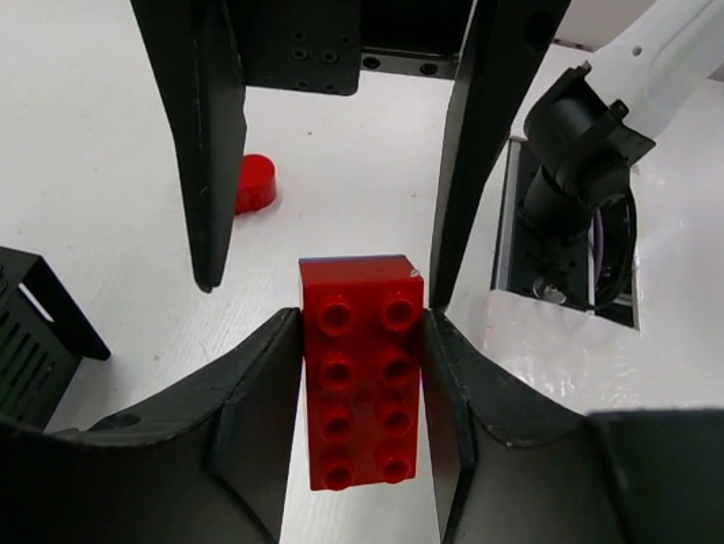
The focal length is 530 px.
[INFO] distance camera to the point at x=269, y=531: 108 millimeters
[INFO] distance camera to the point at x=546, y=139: 404 millimeters
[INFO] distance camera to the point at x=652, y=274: 480 millimeters
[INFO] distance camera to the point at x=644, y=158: 566 millimeters
